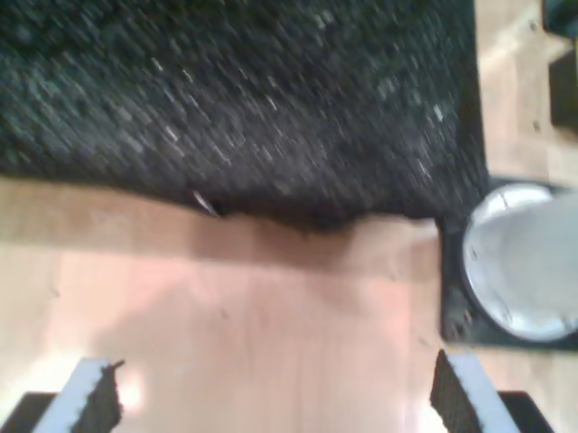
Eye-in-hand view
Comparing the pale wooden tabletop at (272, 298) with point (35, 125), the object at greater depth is the pale wooden tabletop at (272, 298).
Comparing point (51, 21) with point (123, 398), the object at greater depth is point (123, 398).
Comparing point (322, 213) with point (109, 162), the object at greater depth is point (322, 213).
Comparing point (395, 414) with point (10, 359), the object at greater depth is point (395, 414).
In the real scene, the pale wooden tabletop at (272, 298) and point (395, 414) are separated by 12 centimetres, point to point.
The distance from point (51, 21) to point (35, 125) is 6 centimetres.
